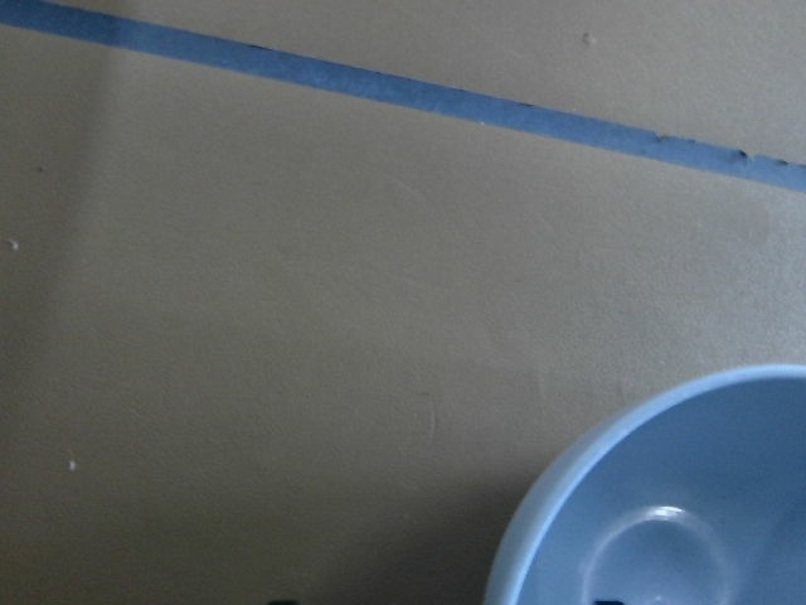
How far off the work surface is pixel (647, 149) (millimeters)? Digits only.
0
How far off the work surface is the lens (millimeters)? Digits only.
172
